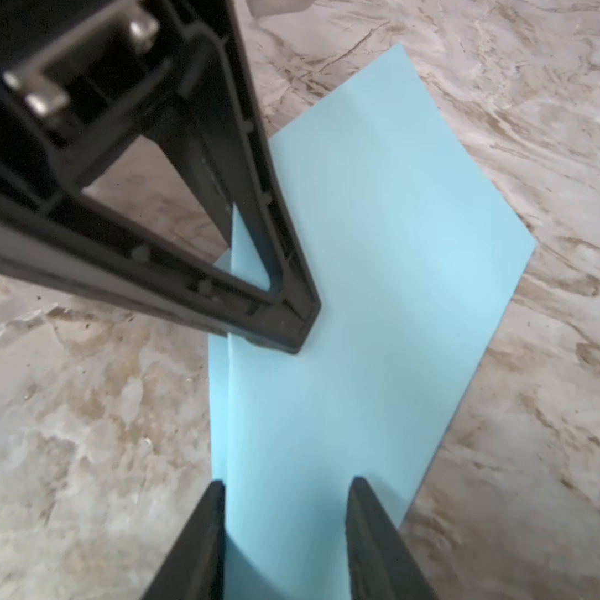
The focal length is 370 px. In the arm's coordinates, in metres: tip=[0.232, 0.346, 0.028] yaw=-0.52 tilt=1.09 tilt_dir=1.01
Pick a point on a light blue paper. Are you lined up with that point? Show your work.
Light blue paper: at (415, 241)
Where the gripper would land if lowered vertically: (283, 502)
Offset right in the picture ≈ 0.054 m
Offset up in the picture ≈ 0.089 m
Picture right, in the arm's axes = (cos(yaw), sin(yaw)) = (cos(-0.52), sin(-0.52)) = (0.868, -0.497)
Picture up, in the arm's axes = (-sin(yaw), cos(yaw)) = (0.497, 0.868)
Move = offset right × picture right + offset up × picture up = 0.054 × (0.868, -0.497) + 0.089 × (0.497, 0.868) = (0.091, 0.050) m
New position = tip + move = (0.232, 0.346) + (0.091, 0.050) = (0.323, 0.396) m
Length of the move = √(0.091² + 0.050²) = 0.104 m
Lined up (within 0.02 m)? 0.104 ≥ 0.02, so no
